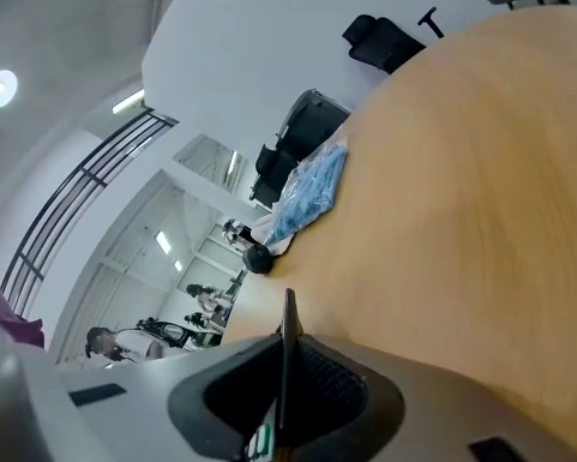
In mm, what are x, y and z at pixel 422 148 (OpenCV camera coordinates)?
(138, -89, 154)

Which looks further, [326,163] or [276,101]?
[276,101]

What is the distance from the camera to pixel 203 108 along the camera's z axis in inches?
89.14

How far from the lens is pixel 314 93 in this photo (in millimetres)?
1396

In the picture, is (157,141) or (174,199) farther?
(174,199)

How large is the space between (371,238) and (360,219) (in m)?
0.04

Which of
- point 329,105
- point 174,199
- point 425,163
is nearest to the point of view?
point 425,163

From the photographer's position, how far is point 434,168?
4.99 inches

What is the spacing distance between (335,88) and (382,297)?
7.211 feet

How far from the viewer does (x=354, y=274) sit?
6.12 inches

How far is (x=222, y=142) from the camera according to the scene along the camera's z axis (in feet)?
8.85

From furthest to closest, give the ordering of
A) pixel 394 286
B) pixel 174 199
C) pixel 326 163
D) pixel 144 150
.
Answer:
pixel 174 199, pixel 144 150, pixel 326 163, pixel 394 286

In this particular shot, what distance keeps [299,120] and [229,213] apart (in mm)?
1614

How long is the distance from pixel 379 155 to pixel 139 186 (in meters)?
2.79

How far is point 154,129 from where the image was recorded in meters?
2.52

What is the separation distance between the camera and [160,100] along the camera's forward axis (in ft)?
7.46

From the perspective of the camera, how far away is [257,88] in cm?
185.8

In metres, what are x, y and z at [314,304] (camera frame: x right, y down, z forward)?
(0.028, 0.079, 0.184)

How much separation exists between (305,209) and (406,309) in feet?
0.78

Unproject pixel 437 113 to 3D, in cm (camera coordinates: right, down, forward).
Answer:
(17.1, -14.1, 15.5)

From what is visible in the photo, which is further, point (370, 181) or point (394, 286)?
point (370, 181)

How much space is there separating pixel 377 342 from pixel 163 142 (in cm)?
331.4

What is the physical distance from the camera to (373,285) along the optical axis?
0.13 meters
